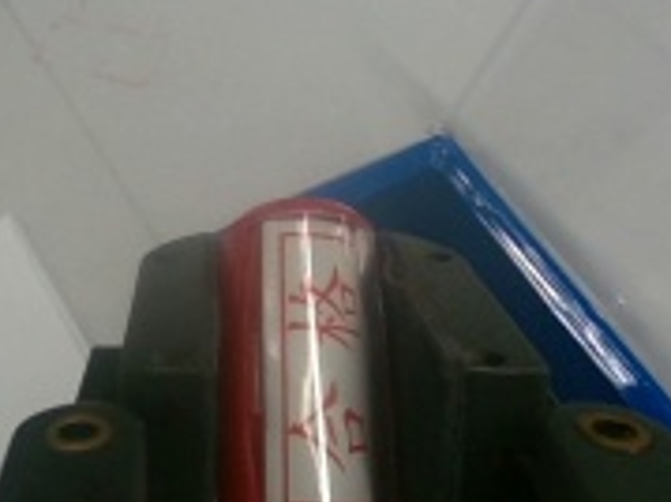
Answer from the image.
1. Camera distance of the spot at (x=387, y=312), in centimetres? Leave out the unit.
9
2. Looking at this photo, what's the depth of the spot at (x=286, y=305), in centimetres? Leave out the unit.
9
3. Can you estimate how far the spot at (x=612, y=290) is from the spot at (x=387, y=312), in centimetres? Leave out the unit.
16
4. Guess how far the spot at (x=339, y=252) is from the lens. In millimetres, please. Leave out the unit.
94
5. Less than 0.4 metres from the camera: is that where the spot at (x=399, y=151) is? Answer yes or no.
Yes.
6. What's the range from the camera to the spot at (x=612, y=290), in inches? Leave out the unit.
9
